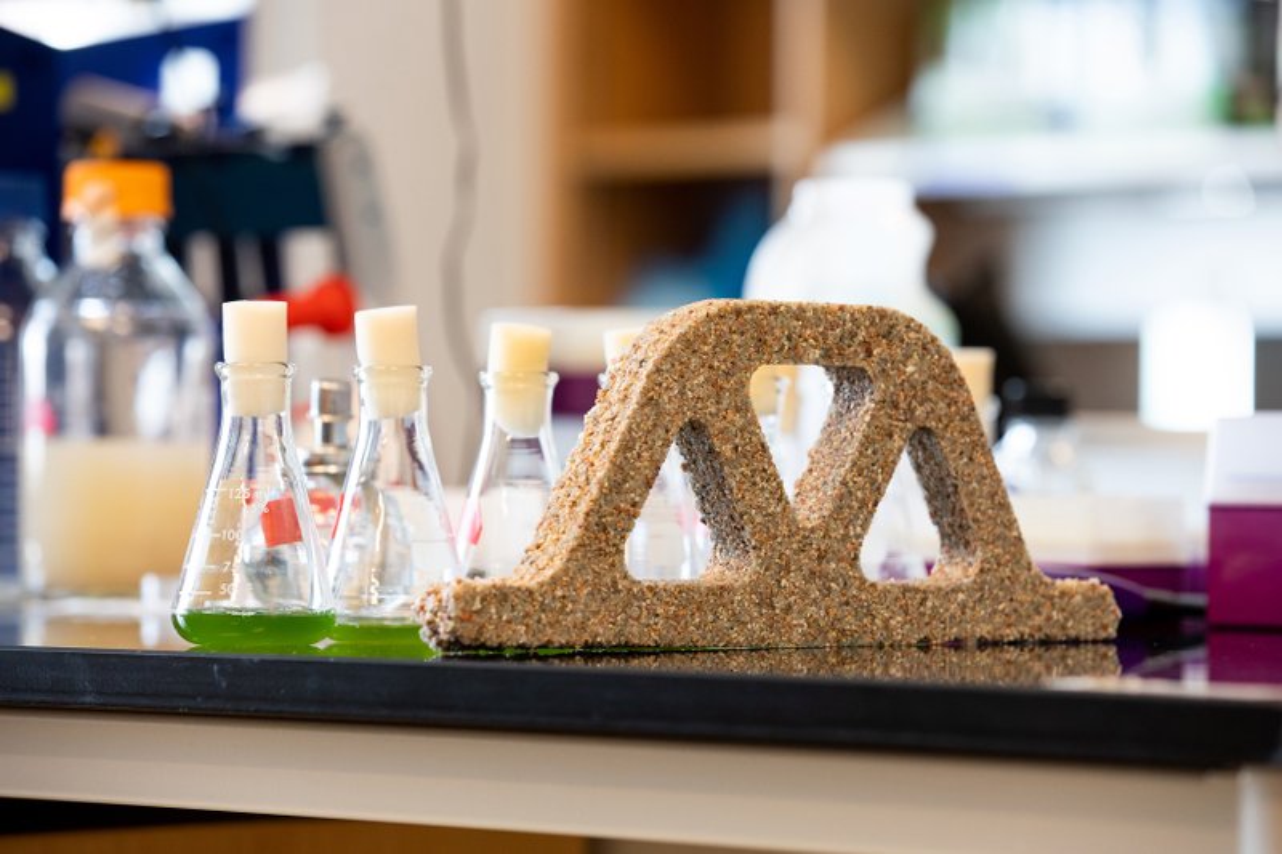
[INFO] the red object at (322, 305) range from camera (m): 1.8
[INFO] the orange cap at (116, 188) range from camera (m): 1.6
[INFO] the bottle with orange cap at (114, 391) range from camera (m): 1.7
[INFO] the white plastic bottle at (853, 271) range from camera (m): 1.6
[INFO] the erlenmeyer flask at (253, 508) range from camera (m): 1.2
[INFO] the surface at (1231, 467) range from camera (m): 1.3
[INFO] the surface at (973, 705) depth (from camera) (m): 1.0
